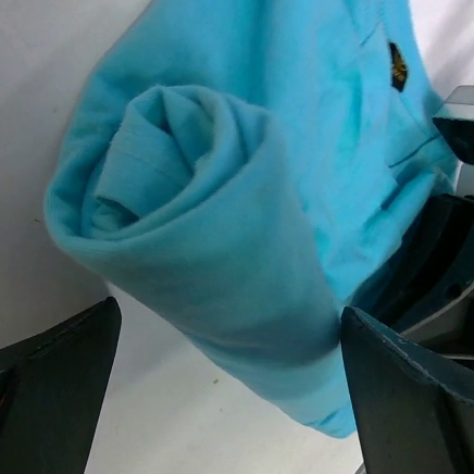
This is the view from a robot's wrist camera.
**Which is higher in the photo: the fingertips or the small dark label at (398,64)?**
The small dark label at (398,64)

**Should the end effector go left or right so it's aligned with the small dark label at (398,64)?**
Right

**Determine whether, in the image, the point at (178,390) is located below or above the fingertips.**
Below

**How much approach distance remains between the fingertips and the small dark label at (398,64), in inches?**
Approximately 4.5in

